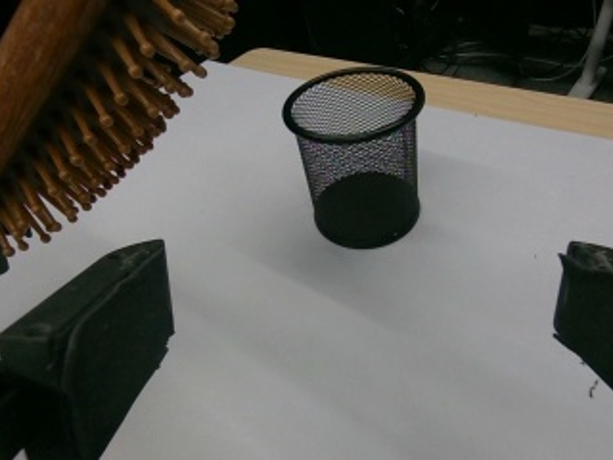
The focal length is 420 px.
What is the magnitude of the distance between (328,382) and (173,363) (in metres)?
0.101

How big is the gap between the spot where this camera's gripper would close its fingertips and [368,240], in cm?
18.9

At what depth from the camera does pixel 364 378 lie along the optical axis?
0.234 meters

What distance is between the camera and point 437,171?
0.345m

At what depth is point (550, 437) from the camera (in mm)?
195

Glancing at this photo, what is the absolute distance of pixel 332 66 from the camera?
1.864ft

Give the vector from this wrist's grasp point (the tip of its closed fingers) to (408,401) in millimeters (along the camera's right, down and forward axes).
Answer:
(41, 86, 109)

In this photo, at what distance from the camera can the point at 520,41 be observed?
1673 millimetres

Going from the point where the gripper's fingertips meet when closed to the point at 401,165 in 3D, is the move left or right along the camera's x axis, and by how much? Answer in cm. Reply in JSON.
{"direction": "right", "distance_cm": 4.6}

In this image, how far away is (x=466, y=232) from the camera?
29.3 cm

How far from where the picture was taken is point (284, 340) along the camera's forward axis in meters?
0.262

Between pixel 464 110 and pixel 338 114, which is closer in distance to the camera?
pixel 338 114

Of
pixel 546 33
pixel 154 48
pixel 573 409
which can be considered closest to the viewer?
pixel 154 48

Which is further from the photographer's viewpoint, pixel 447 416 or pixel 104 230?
pixel 104 230

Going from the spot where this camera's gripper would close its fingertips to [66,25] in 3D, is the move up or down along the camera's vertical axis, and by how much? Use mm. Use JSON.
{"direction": "up", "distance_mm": 48}

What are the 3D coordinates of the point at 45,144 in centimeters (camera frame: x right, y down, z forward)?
(-6.7, -2.2, 11.0)

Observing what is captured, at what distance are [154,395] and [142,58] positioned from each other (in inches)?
8.47

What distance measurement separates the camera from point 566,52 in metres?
1.632

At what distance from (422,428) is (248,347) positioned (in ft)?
0.371

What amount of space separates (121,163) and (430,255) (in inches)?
8.64

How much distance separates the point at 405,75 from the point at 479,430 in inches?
8.38

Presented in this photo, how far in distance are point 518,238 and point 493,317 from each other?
68mm

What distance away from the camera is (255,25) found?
1474mm

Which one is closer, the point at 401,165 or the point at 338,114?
the point at 401,165

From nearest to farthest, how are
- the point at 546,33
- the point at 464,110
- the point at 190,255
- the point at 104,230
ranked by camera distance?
1. the point at 190,255
2. the point at 104,230
3. the point at 464,110
4. the point at 546,33

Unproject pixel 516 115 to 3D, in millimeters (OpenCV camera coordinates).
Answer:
(212, -115, 409)

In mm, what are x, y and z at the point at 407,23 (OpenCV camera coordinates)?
(435, -887, 1766)
